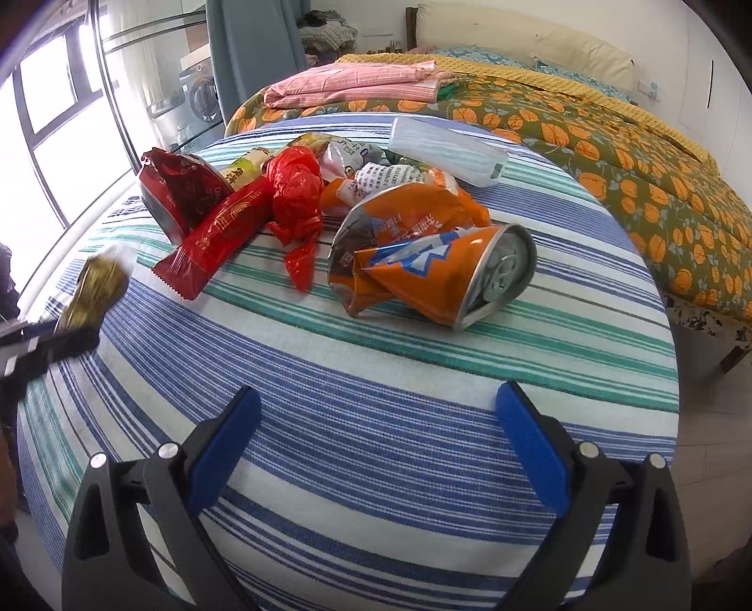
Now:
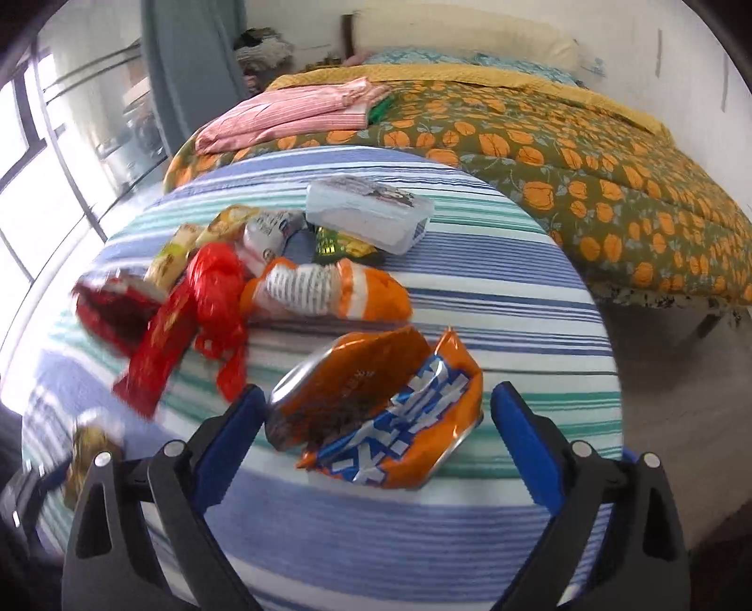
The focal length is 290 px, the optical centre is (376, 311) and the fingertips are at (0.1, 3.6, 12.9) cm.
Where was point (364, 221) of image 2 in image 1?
[446, 155]
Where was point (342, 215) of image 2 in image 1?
[426, 148]
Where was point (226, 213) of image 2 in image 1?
[307, 134]
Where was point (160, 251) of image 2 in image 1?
[229, 165]
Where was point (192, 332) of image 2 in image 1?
[258, 225]
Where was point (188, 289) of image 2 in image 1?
[263, 184]
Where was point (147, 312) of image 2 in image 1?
[216, 195]
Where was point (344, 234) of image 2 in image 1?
[426, 164]
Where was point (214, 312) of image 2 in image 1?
[296, 193]
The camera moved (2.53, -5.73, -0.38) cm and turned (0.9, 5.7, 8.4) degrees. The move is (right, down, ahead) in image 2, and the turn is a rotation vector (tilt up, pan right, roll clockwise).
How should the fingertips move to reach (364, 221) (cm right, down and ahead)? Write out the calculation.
Same point in image 1: (446, 155)
Lens distortion: too large to triangulate
Estimated depth ≈ 20.0 cm
Right of the camera ≈ -0.8 cm
Down from the camera ≈ -6.4 cm
From the fingertips = (right, down, depth) - fingertips = (-0.8, -6.4, 20.0) - (0.1, 3.6, 12.9) = (-0.9, -10.0, 7.1) cm
Would closing now pinch that exact spot? no
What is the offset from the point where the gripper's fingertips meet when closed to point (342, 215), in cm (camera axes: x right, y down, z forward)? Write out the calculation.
Same point in image 1: (426, 148)
Lens distortion: too large to triangulate
Estimated depth ≈ 20.4 cm
Right of the camera ≈ -2.5 cm
Down from the camera ≈ -7.1 cm
From the fingertips = (right, down, depth) - fingertips = (-2.5, -7.1, 20.4) - (0.1, 3.6, 12.9) = (-2.6, -10.7, 7.5) cm
Would closing now pinch that exact spot? no
